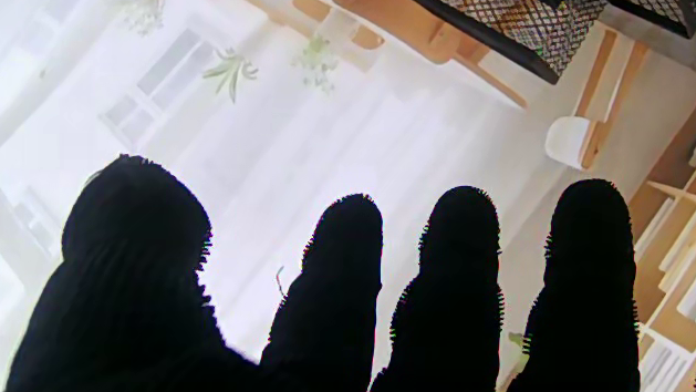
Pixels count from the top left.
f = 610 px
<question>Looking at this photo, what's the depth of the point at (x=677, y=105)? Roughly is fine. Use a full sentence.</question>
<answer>As far as I can tell, the point at (x=677, y=105) is 20 inches from the camera.</answer>
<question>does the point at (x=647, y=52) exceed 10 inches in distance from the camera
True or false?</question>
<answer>True.</answer>
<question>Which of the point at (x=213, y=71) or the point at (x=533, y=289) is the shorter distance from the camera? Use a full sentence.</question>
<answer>Weighing the point at (x=213, y=71) against the point at (x=533, y=289) for camera distance, the nearer is the point at (x=533, y=289).</answer>
